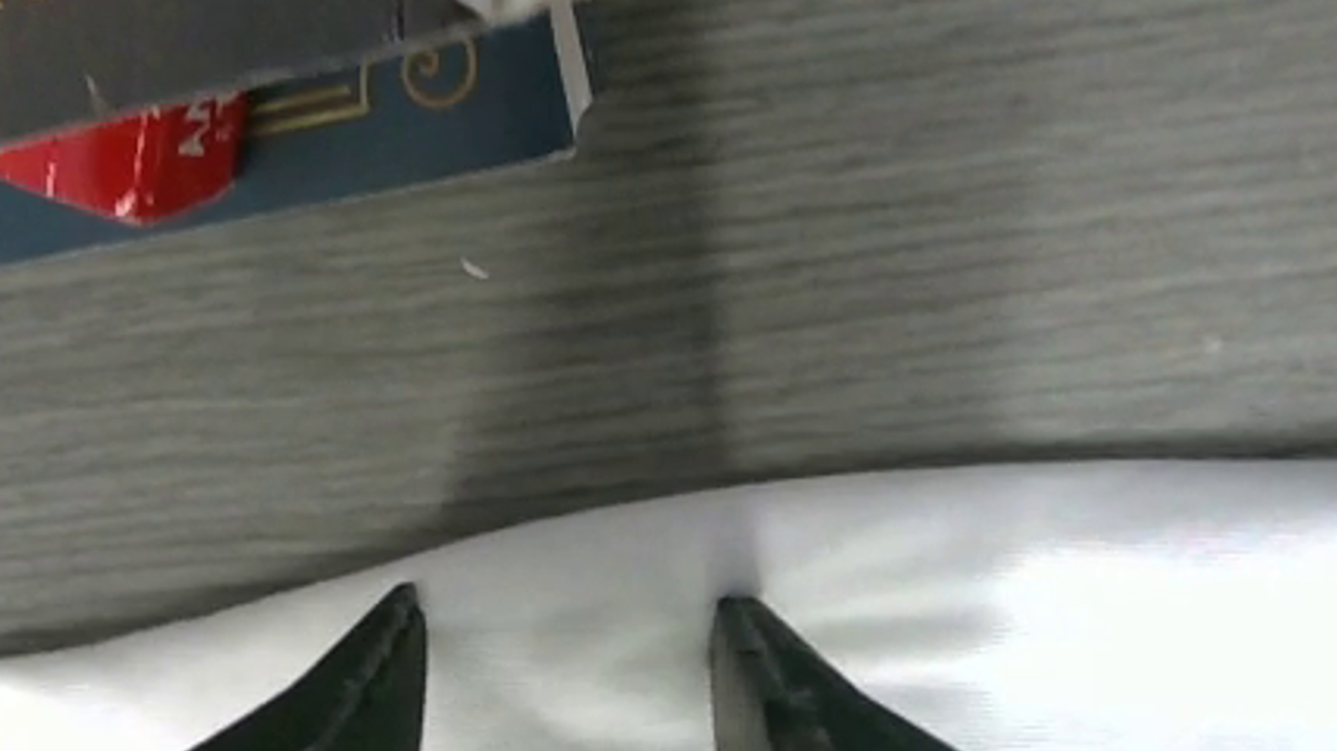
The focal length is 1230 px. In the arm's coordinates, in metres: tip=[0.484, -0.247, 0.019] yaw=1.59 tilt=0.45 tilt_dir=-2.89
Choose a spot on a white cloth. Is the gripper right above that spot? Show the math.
White cloth: pixel (1144, 639)
Where the gripper would land: (582, 598)
Offset right in the image ≈ 0.067 m
Offset up in the image ≈ -0.001 m
Image right, in the arm's axes = (cos(yaw), sin(yaw)) = (cos(1.59), sin(1.59)) = (-0.019, 1.000)
Image up, in the arm's axes = (-sin(yaw), cos(yaw)) = (-1.000, -0.019)
Move = offset right × image right + offset up × image up = 0.067 × (-0.019, 1.000) + (-0.001) × (-1.000, -0.019) = (0.000, 0.067) m
Target = tip + move = (0.484, -0.247) + (0.000, 0.067) = (0.484, -0.180) m
Distance to move = √(0.000² + 0.067²) = 0.067 m
Lined up (within 0.02 m)? 0.067 ≥ 0.02, so no
